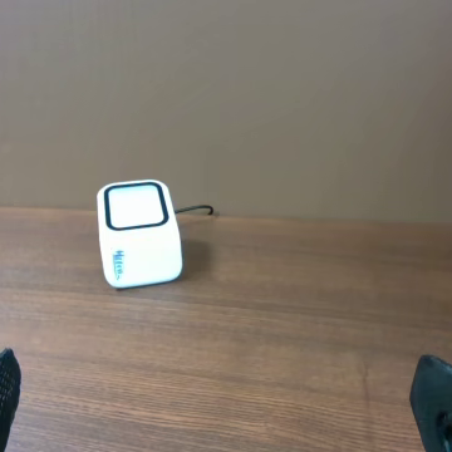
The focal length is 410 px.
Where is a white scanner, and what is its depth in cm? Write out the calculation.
Pixel: (139, 236)
Edges: (100, 238), (177, 227)
Apparent span = sqrt((177 - 100)**2 + (238 - 227)**2) = 78 px
True span ~ 8.8 cm
Depth = focal length * true span / apparent span = 410 * 8.8 / 78 = 46.3 cm
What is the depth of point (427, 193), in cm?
59.3
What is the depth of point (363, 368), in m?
0.356
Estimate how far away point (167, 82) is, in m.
0.578
